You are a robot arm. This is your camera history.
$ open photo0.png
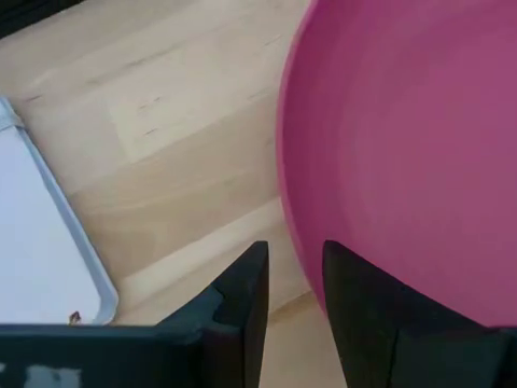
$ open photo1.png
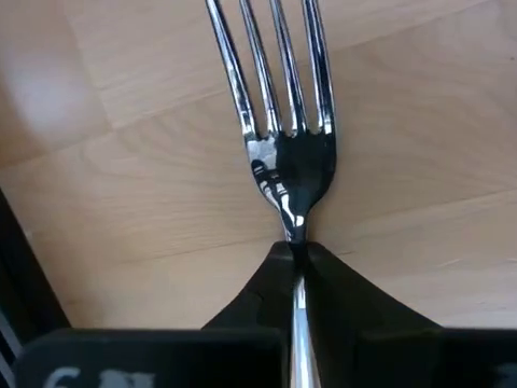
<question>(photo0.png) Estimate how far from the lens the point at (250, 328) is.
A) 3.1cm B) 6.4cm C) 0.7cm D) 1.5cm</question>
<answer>B) 6.4cm</answer>
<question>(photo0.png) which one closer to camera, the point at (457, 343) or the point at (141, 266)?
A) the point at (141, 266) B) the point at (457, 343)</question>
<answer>B) the point at (457, 343)</answer>
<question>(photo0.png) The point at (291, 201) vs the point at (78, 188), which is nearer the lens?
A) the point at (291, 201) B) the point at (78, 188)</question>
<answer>A) the point at (291, 201)</answer>
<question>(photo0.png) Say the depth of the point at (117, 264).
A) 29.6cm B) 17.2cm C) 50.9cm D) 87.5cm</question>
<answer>B) 17.2cm</answer>
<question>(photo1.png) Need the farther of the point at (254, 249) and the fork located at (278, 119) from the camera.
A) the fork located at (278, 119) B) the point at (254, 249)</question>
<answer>B) the point at (254, 249)</answer>
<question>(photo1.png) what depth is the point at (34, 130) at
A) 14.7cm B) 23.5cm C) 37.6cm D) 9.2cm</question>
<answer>A) 14.7cm</answer>
